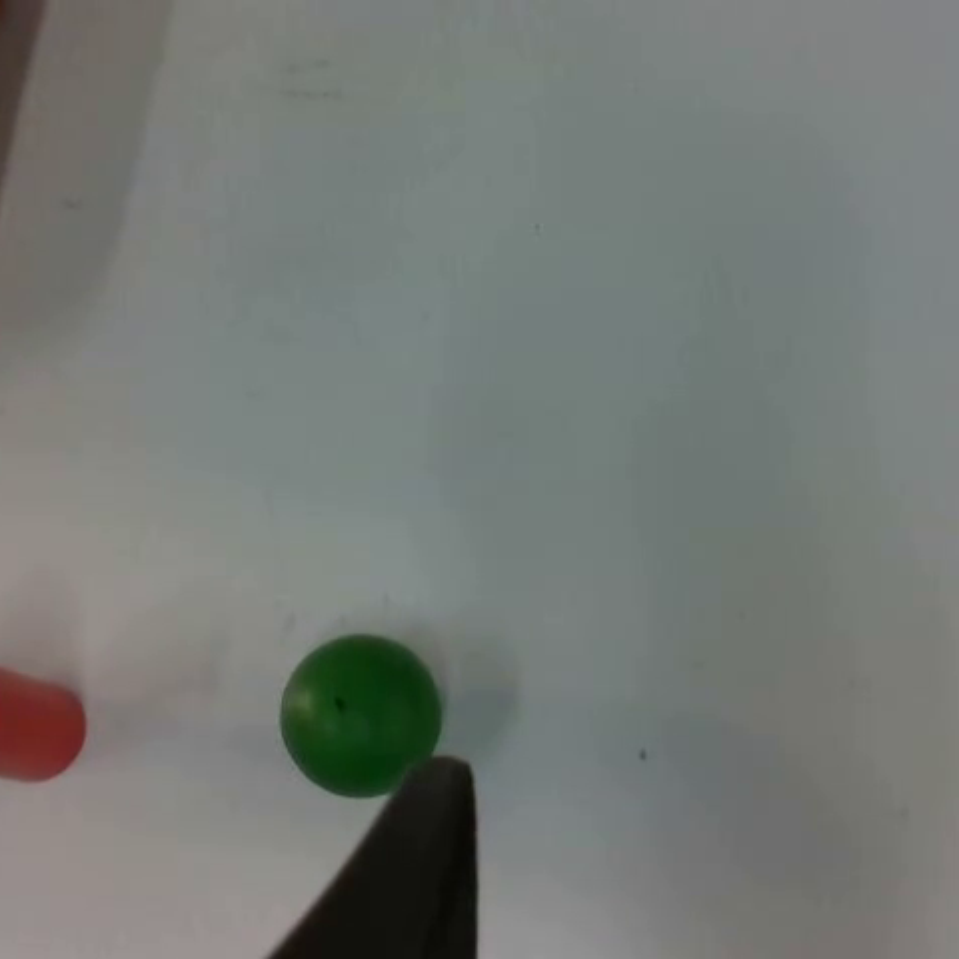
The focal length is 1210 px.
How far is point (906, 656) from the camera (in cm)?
35.6
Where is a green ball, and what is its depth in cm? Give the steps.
Location: (358, 700)
Endpoints: (302, 768), (418, 659)
Size in pixels = sqrt((418 - 302)^2 + (768 - 659)^2) = 159 px
Actual size: about 4.2 cm
Depth = focal length * actual size / size in pixels = 1210 * 4.2 / 159 = 32.0 cm
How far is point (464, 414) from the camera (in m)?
0.387
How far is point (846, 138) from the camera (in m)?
0.412
